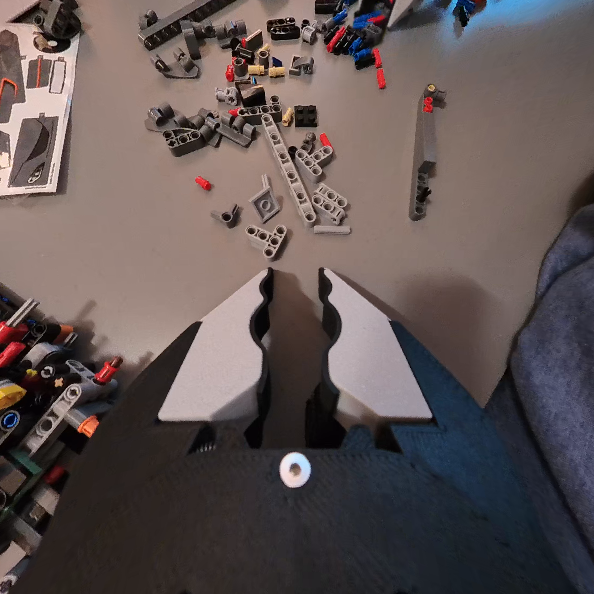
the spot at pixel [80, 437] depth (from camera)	12.5cm.
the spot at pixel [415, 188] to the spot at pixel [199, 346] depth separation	8.1cm.
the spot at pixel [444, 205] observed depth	17.0cm.
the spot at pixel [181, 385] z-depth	7.0cm.
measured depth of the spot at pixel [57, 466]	12.0cm.
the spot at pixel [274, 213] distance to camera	16.5cm.
